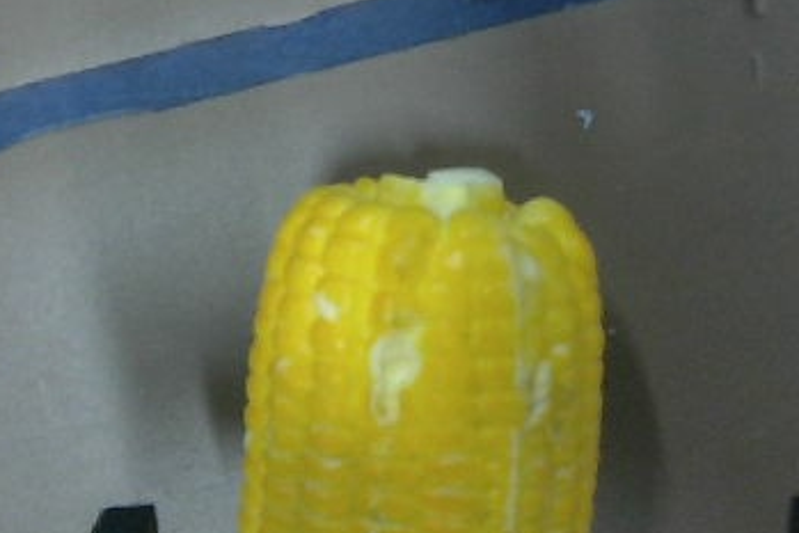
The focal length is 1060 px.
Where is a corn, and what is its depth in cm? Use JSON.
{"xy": [426, 387], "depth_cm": 13.7}
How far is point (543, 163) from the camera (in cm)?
18.3
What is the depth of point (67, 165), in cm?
18.4
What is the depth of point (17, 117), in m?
0.184
